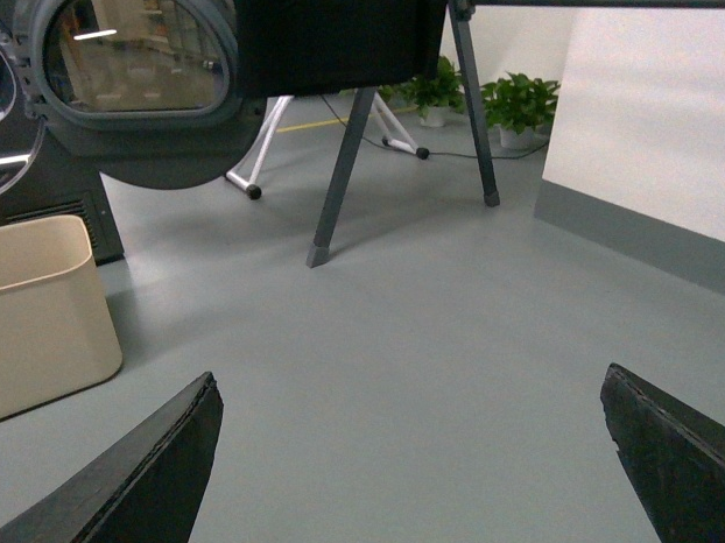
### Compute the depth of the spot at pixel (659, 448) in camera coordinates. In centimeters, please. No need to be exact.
The camera is 8 cm from the spot at pixel (659, 448).

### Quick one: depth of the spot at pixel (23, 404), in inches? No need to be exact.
Somewhere near 31 in.

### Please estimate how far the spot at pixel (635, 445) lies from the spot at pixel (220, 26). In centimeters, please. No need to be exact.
Approximately 98 cm.

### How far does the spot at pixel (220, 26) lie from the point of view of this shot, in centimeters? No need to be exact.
I'd say 87 cm.

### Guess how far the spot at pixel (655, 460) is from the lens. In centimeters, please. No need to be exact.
8 cm.

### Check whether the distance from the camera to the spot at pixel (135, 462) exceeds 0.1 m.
No.

